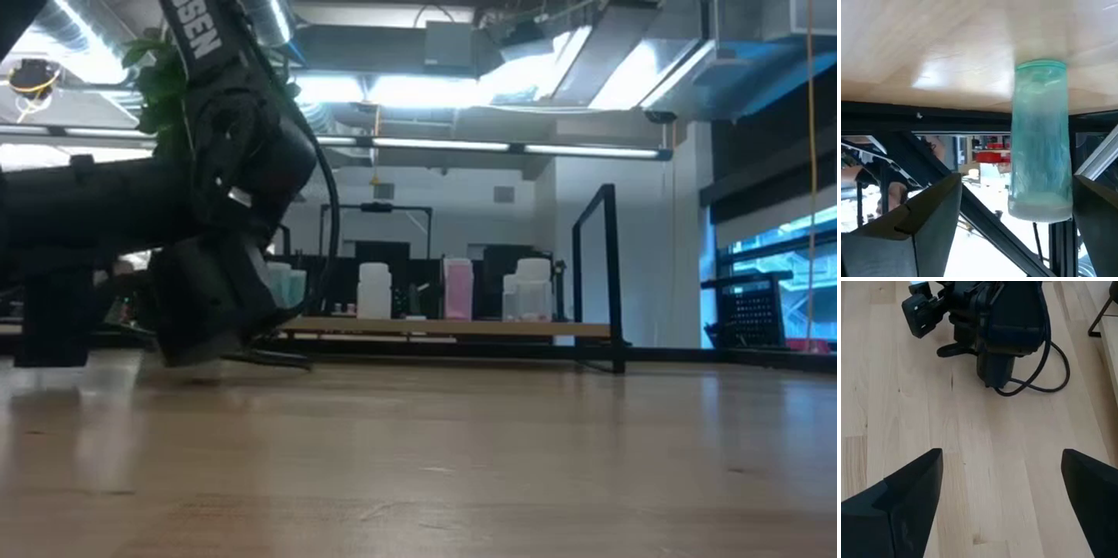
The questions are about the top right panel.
How far is the greenish translucent bottle at (1039, 142) displaced sideways from the gripper fingers?
Right 0.008 metres
From what the wrist cam shows, up or down to be dead-on the greenish translucent bottle at (1039, 142)?
Up
distance from camera to the greenish translucent bottle at (1039, 142)?
About 0.100 metres
